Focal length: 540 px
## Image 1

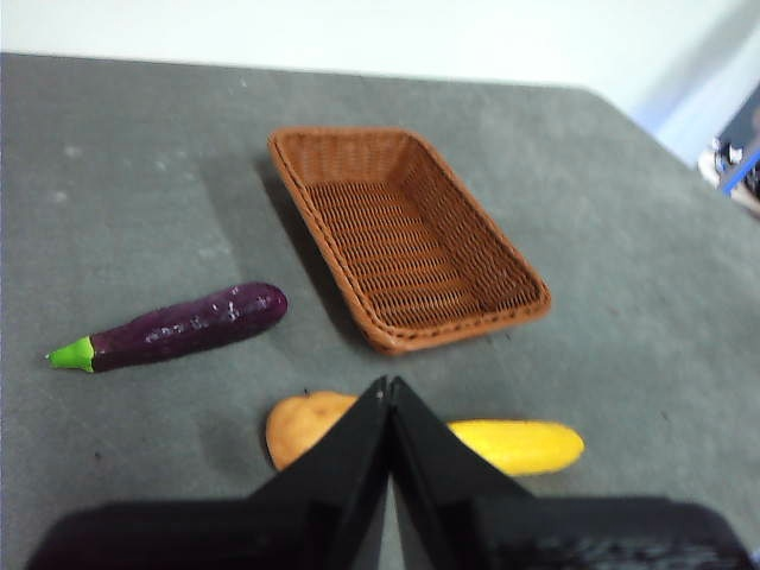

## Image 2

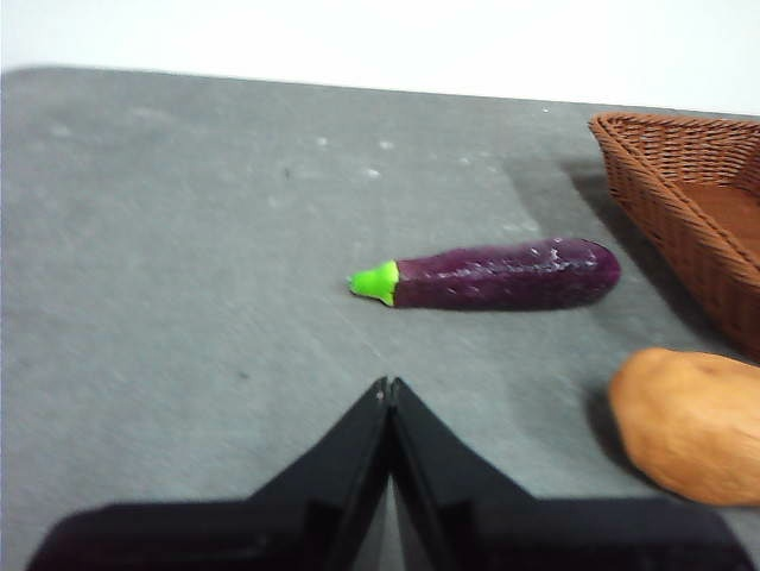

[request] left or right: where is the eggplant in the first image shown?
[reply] left
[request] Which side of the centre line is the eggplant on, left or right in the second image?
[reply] right
